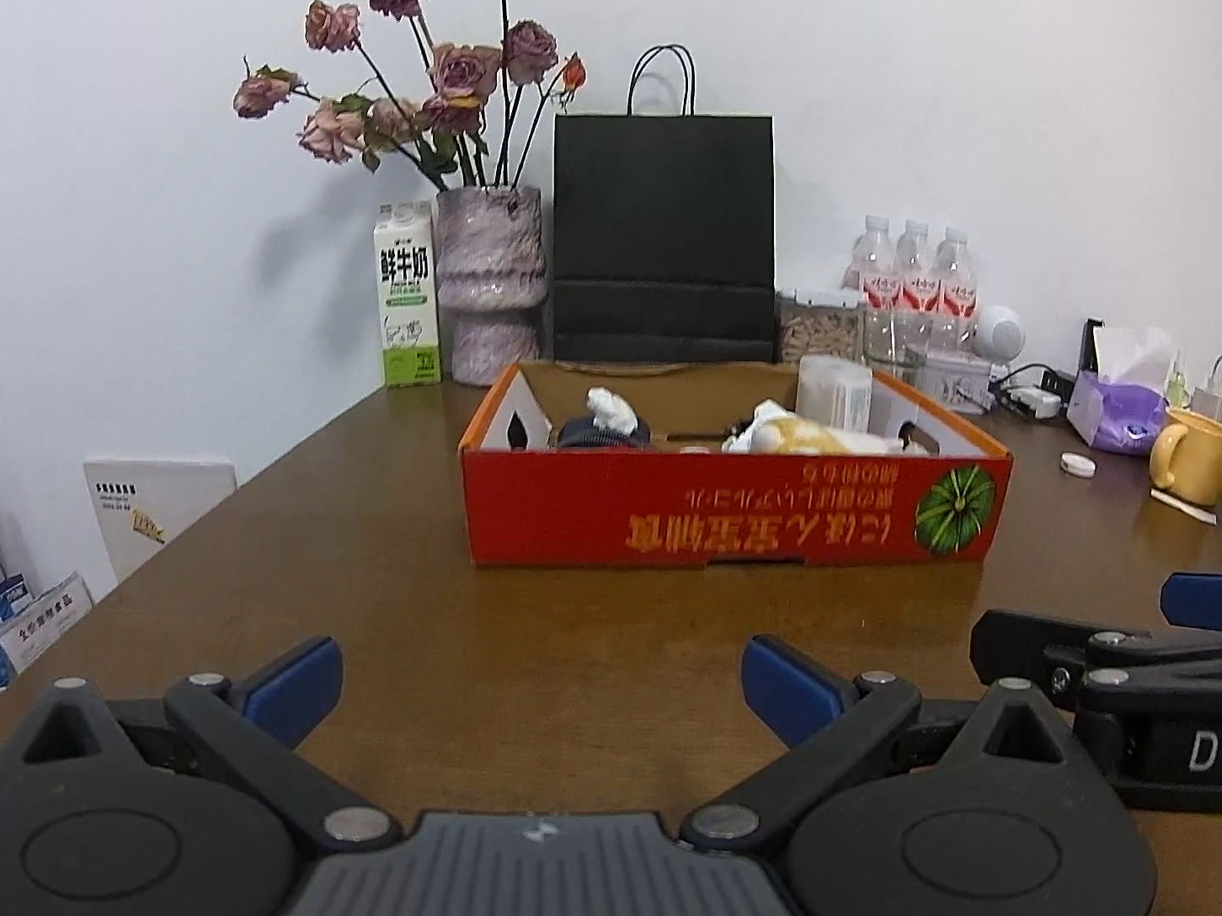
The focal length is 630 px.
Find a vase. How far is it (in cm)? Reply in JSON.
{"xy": [489, 231], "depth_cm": 68.8}
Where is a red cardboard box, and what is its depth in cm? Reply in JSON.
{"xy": [536, 504], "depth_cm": 34.0}
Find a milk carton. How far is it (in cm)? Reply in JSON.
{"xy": [405, 258], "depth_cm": 74.1}
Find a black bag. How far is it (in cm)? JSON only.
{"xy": [663, 205], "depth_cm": 66.3}
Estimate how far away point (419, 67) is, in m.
0.727
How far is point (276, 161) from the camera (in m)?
0.806
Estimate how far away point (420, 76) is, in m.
0.733
